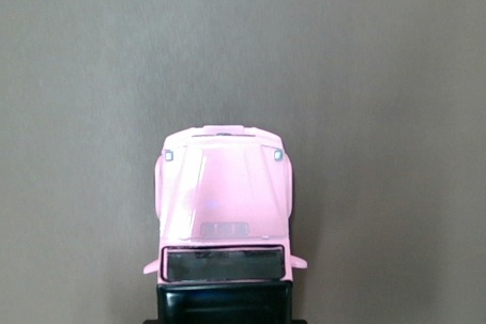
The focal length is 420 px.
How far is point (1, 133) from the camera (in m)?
0.17
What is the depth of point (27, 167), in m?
0.17
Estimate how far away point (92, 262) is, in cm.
17.4
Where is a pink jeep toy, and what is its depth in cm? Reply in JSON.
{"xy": [222, 176], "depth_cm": 13.9}
